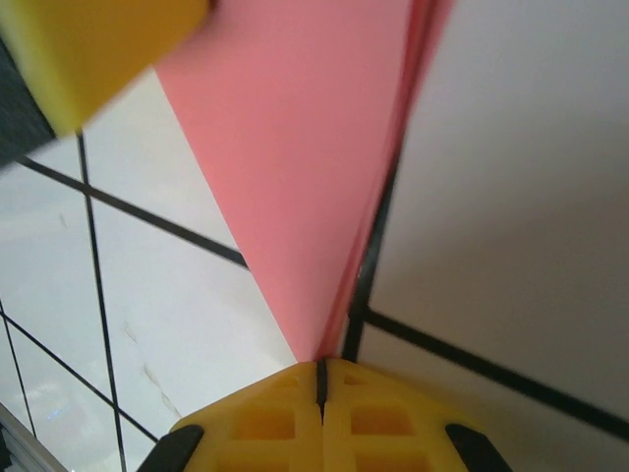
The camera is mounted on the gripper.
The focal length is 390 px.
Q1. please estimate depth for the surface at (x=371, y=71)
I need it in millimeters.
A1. 66 millimeters

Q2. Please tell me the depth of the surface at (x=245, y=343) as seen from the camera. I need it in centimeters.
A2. 10.7 centimeters

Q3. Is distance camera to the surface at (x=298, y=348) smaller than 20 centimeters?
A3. yes

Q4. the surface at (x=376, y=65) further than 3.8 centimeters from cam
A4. yes

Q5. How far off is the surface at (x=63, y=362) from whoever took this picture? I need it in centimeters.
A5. 18.6 centimeters

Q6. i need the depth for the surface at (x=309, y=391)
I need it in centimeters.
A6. 7.5 centimeters

